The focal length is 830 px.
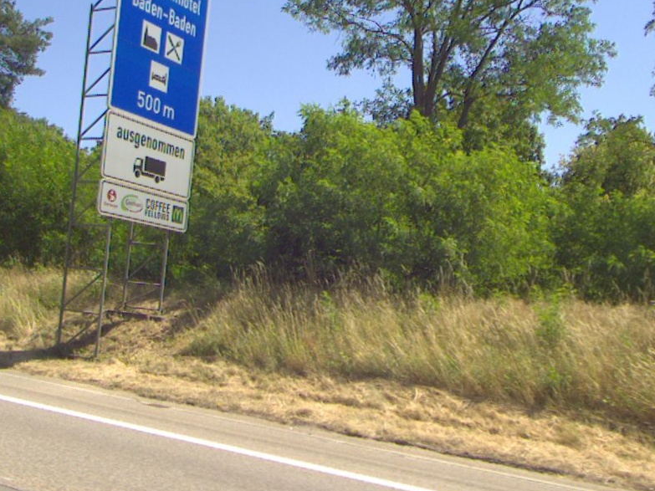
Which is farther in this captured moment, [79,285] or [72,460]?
[79,285]

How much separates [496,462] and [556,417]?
82.1 inches

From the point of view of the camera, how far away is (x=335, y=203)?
70.0 ft

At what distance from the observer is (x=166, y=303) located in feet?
72.3

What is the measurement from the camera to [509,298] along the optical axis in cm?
1935

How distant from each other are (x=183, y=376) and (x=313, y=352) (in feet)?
9.51

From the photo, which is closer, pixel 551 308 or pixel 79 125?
pixel 551 308

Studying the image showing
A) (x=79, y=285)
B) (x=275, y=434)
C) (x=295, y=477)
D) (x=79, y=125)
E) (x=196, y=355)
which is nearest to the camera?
(x=295, y=477)

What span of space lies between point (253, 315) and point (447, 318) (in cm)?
444

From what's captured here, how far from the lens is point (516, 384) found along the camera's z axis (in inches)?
576

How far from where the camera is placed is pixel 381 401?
49.5ft

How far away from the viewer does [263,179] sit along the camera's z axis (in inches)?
819

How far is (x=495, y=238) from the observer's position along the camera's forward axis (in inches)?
757

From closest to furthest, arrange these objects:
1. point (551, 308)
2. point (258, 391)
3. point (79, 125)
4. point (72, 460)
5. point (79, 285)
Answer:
point (72, 460) < point (551, 308) < point (258, 391) < point (79, 125) < point (79, 285)

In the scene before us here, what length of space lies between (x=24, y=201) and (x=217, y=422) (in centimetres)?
1514

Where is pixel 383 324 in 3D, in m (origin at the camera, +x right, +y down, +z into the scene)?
(1.16, 1.57, 17.02)

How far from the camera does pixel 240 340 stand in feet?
59.3

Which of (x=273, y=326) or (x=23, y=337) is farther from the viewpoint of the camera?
(x=23, y=337)

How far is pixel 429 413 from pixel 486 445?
1.73 meters

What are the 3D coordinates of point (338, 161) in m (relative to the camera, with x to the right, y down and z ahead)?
(0.25, -1.84, 19.64)

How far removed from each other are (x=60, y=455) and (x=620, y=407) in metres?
9.26

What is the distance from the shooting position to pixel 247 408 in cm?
1515

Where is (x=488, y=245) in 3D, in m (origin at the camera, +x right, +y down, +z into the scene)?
(3.72, 0.03, 19.23)
